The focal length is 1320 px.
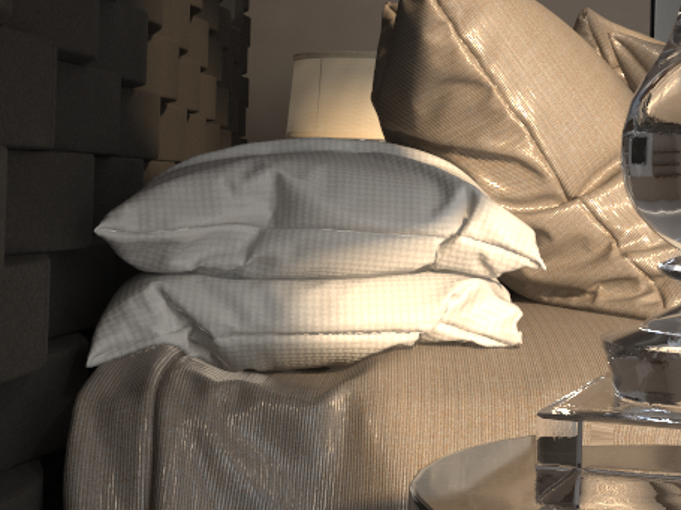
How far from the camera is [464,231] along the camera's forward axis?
1.41 meters

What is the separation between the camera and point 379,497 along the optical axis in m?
1.25

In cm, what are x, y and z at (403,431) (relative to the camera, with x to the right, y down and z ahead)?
(6, 17, 127)

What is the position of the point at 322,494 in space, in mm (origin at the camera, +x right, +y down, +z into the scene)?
(-14, 221, 1266)

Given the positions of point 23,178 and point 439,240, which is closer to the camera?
point 23,178

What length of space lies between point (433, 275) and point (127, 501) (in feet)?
1.28

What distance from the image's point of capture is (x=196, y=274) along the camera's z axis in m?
1.45

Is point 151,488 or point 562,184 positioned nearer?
point 151,488

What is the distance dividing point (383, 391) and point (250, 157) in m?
0.32

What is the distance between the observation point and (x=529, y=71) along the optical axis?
158 centimetres

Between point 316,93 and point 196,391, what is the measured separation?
224 centimetres

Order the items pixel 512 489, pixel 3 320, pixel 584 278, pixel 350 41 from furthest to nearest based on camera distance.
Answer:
pixel 350 41
pixel 584 278
pixel 3 320
pixel 512 489

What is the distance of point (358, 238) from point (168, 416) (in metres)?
0.28

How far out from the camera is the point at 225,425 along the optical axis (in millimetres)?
1277

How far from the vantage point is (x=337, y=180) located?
1.44 m

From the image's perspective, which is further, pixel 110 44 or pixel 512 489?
pixel 110 44

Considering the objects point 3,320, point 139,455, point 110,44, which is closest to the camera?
point 3,320

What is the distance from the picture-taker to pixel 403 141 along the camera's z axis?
1792 mm

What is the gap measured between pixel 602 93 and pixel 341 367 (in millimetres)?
492

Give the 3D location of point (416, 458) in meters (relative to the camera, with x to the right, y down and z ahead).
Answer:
(0.07, 0.19, 1.25)

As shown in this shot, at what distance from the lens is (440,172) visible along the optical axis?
1.46 metres

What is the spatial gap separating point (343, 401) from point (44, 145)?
0.36m

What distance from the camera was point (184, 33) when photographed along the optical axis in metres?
2.40
